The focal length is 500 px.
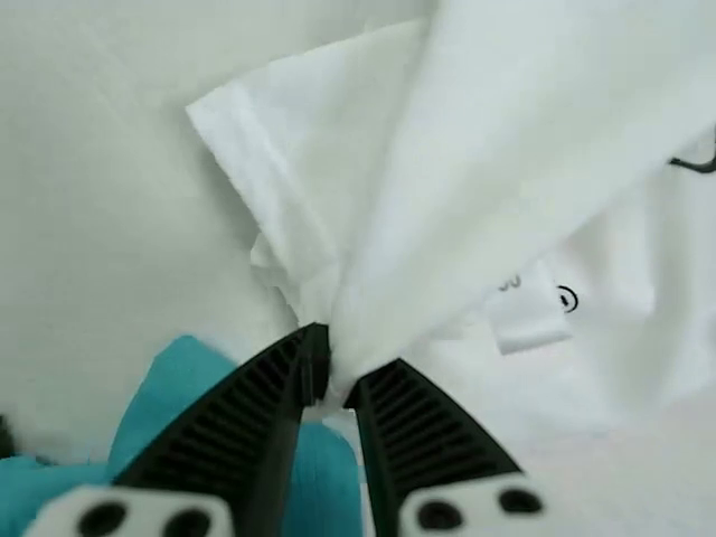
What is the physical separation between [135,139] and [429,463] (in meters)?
0.16

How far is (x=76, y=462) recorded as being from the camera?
23.3 cm

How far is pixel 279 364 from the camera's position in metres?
0.12

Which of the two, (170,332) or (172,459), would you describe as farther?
(170,332)

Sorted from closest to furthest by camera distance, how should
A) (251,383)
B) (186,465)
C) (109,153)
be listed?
(186,465)
(251,383)
(109,153)

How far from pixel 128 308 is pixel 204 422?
13.3cm

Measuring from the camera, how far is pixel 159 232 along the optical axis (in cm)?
19.9

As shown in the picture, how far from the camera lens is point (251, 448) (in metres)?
0.09

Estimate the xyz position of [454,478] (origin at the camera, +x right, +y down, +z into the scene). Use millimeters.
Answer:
(16, 35, 84)

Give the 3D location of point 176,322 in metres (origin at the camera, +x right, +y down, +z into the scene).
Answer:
(-0.074, 0.023, 0.208)

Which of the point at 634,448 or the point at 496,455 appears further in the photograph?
the point at 634,448

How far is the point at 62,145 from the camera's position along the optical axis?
194 mm

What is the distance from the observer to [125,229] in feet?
0.66

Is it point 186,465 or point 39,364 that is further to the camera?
point 39,364

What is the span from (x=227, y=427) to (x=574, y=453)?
6.33 inches

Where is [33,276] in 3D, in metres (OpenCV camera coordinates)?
(-0.135, 0.004, 0.211)

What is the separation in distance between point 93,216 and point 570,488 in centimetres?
21.9

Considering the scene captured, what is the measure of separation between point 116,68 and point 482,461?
7.04 inches

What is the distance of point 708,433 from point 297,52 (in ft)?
0.68

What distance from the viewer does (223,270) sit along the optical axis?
0.20 m

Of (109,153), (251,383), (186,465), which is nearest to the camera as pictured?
(186,465)

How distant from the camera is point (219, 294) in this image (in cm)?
20.3

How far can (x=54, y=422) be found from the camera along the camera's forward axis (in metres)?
0.23
